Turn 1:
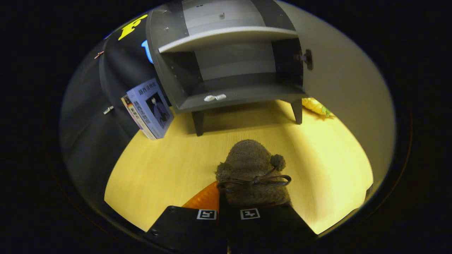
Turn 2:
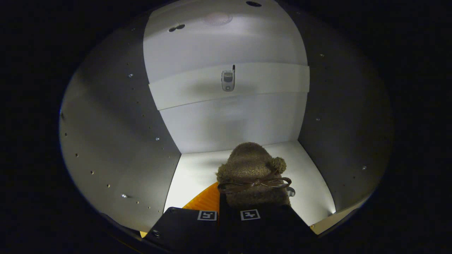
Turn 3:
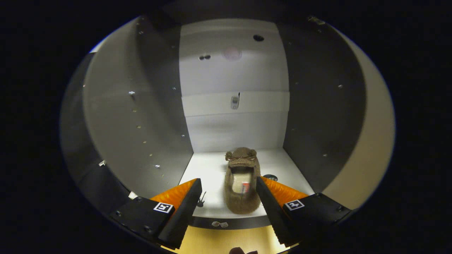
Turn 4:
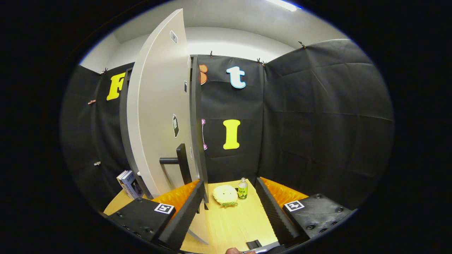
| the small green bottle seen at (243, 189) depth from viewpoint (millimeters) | 643 |
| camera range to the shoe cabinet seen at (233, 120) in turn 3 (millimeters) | 363 |
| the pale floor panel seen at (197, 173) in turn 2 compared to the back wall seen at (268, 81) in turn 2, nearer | back wall |
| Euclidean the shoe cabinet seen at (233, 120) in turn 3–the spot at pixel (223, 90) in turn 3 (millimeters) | 112 |
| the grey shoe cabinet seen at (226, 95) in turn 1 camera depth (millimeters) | 285 |
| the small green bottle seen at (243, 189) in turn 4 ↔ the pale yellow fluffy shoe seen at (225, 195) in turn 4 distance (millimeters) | 118 |
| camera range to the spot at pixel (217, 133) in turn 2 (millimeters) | 264 |
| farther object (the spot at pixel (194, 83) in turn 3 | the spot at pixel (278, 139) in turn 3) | spot at pixel (278, 139) in turn 3 |
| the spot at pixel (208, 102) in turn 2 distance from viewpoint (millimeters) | 214 |
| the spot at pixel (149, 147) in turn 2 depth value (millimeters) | 187 |
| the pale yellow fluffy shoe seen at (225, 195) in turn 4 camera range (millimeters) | 620 |
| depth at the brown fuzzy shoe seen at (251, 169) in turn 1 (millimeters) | 117 |
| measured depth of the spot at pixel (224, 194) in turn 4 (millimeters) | 630 |
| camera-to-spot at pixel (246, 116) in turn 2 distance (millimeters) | 237 |
